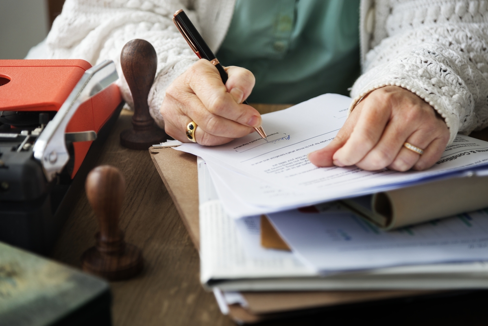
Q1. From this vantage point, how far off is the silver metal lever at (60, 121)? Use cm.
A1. about 36.4cm

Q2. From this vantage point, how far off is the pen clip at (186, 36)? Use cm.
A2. about 51.0cm

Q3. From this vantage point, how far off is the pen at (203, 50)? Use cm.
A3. about 50.5cm

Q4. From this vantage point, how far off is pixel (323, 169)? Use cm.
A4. about 41.1cm

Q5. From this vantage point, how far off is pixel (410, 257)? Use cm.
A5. about 33.2cm

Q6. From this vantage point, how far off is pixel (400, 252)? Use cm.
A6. about 33.7cm

